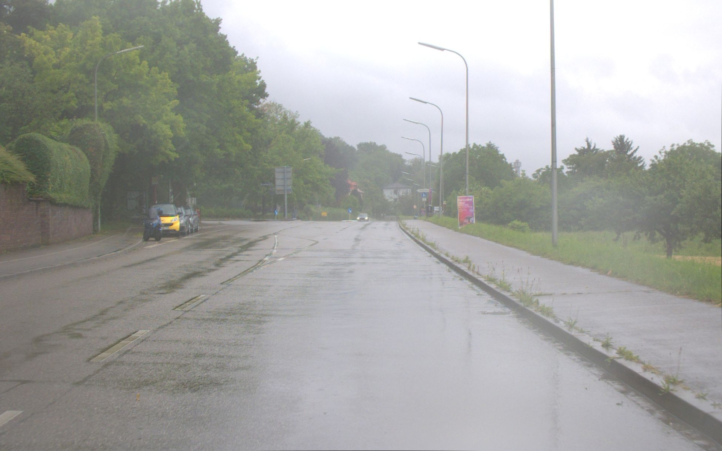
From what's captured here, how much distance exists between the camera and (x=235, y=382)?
428 inches

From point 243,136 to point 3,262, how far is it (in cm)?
4957

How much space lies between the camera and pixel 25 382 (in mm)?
10601

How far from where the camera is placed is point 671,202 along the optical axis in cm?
6964

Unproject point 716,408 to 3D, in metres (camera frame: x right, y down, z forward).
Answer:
(2.53, 1.32, 9.09)

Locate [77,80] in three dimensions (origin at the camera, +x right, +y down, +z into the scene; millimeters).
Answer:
(-13753, -6816, 63043)

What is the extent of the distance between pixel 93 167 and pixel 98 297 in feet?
104

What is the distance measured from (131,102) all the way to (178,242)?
9438mm

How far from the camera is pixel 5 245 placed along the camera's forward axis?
35.0 metres

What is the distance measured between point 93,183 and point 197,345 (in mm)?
39099

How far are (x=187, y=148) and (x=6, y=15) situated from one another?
12.8 metres

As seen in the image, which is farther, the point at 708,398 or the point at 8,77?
the point at 8,77

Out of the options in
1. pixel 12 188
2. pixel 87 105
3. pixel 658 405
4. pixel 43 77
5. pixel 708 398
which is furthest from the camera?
pixel 87 105

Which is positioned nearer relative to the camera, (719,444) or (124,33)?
(719,444)

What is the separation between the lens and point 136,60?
6369 cm

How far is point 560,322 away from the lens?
1538 centimetres

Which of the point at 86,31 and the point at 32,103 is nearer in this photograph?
the point at 32,103

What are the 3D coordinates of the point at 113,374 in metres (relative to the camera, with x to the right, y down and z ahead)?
(-2.15, 1.34, 11.27)

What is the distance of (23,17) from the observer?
69.3 m

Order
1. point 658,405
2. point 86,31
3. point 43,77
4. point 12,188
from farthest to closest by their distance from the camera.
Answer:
point 86,31, point 43,77, point 12,188, point 658,405

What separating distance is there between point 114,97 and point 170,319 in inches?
1882

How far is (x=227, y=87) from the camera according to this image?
240ft

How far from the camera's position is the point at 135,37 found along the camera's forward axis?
7303cm
